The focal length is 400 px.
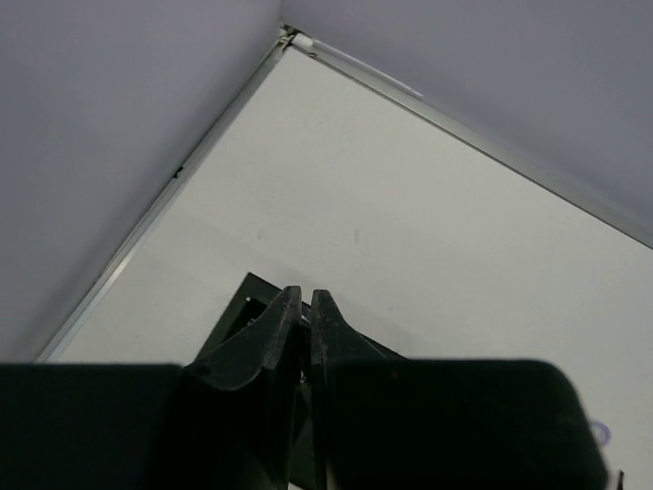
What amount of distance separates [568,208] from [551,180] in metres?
0.04

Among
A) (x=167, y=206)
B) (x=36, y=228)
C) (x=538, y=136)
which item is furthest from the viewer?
(x=538, y=136)

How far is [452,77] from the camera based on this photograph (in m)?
0.49

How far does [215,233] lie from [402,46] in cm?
32.0

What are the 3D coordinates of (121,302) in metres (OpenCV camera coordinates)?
(-0.197, 0.051, 0.389)

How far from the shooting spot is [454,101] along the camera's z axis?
0.52m

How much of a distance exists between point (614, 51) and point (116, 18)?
436 mm

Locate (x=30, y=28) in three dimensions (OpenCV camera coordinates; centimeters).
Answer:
(-16.4, -12.5, 22.1)

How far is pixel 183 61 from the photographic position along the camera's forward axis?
0.38 metres

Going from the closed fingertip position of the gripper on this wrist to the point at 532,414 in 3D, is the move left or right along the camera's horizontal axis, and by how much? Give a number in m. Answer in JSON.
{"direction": "right", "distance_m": 0.022}

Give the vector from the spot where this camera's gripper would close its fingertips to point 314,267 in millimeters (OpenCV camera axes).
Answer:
(-3, 1, 283)

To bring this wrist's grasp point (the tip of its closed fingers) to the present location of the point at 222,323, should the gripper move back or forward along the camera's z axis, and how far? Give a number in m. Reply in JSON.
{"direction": "forward", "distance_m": 0.125}

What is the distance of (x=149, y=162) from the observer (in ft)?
1.36

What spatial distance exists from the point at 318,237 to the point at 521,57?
29.3 cm

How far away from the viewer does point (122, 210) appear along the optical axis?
412mm

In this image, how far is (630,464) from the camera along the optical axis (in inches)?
16.46

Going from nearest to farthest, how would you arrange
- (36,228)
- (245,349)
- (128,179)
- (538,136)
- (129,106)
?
(245,349) < (36,228) < (129,106) < (128,179) < (538,136)

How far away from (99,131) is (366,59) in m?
0.36

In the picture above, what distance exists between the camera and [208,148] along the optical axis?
462 millimetres

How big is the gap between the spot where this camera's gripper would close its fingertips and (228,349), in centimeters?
6.4

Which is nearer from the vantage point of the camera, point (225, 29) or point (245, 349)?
point (245, 349)

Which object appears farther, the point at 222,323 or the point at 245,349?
the point at 222,323

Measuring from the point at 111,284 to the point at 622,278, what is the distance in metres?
0.59

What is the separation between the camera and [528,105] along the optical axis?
472 millimetres

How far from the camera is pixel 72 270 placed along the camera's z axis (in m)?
0.39

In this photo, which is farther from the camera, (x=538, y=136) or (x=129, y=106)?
(x=538, y=136)

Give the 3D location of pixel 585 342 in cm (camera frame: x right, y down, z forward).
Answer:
(30.4, 10.6, 45.7)
